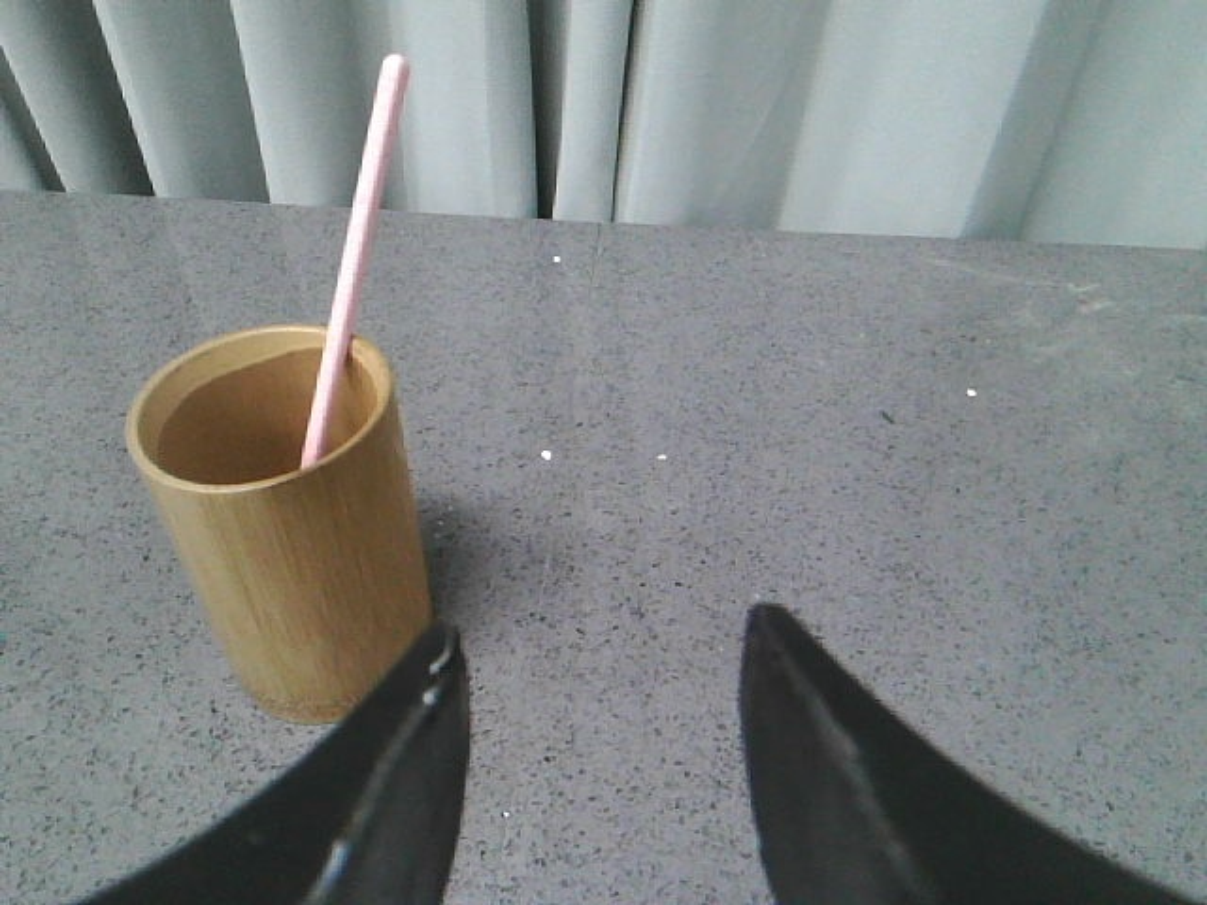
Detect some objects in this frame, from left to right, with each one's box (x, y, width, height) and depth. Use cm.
- brown cup: [126, 326, 306, 396]; 29.4 cm
- pink stick: [302, 55, 107, 413]; 30.2 cm

